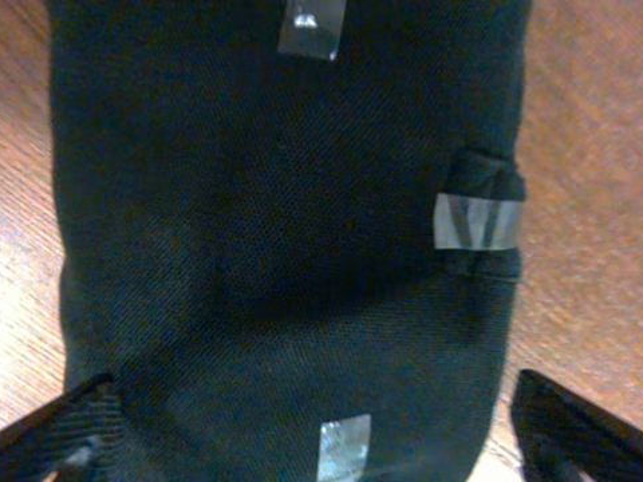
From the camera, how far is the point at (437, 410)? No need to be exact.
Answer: 11 cm
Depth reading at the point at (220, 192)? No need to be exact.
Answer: 9 cm
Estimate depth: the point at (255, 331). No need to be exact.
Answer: 9 cm
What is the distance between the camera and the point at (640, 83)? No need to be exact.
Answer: 15 cm
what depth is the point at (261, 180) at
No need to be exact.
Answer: 9 cm
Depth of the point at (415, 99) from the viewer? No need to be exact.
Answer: 10 cm
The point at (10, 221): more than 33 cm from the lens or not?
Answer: no
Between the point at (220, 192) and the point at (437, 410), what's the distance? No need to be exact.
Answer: 7 cm
